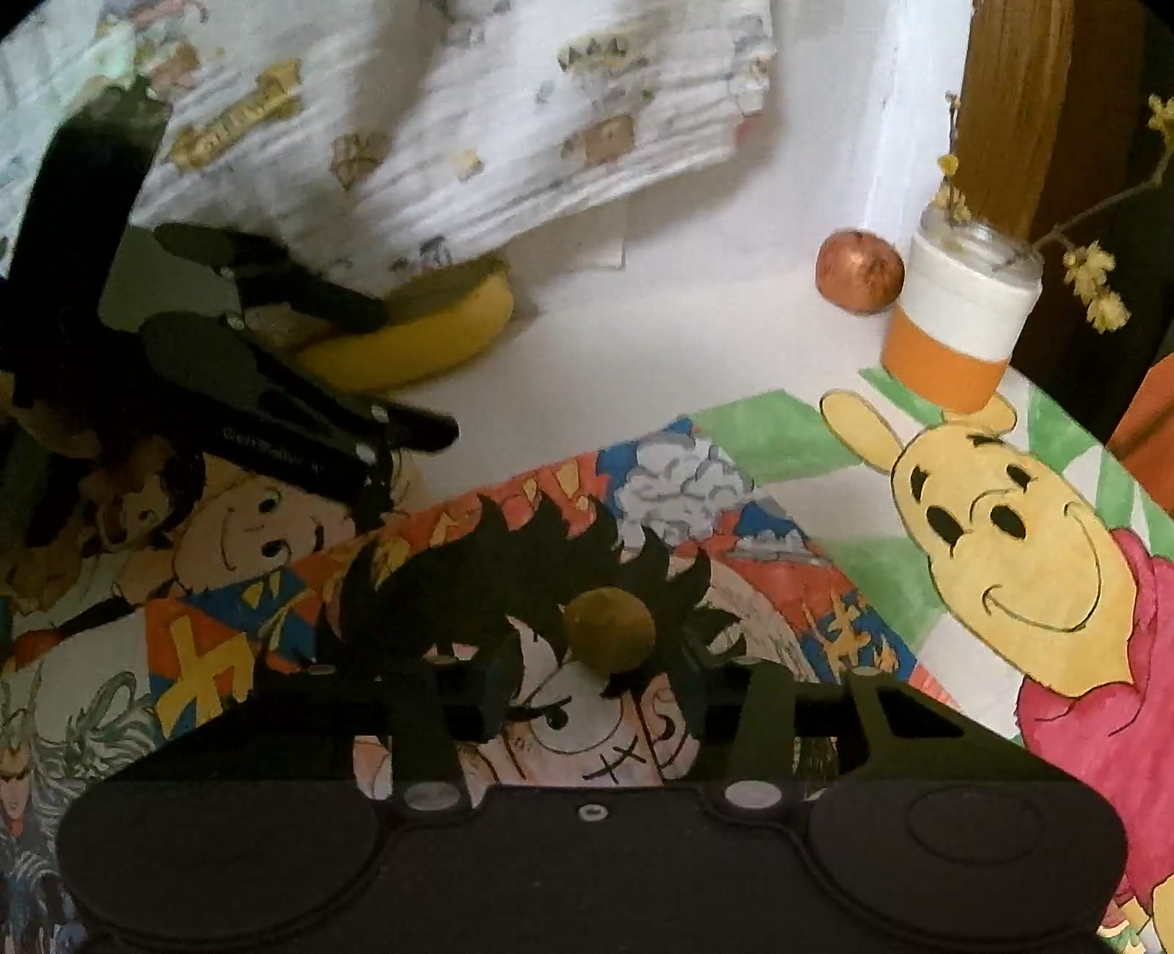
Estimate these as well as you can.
(1) In the camera view, does sliding the banana away from the jar mean moving it left or right?
Solution: left
(2) Suppose the robot wants the jar to leave its view as fast as possible. Should it rotate the camera left or right?
Solution: left
(3) Photographed from the same distance, which would take up fewer pixels in the image, the small round brown-green fruit @ 609,627 or the jar?
Solution: the small round brown-green fruit
(4) If a gripper can open just wide enough to grasp the small round brown-green fruit @ 609,627, can it open wide enough to grasp the jar?
Solution: no
(5) Subtracting the camera distance of the banana from that of the small round brown-green fruit @ 609,627, is the result positive or negative?
Solution: negative
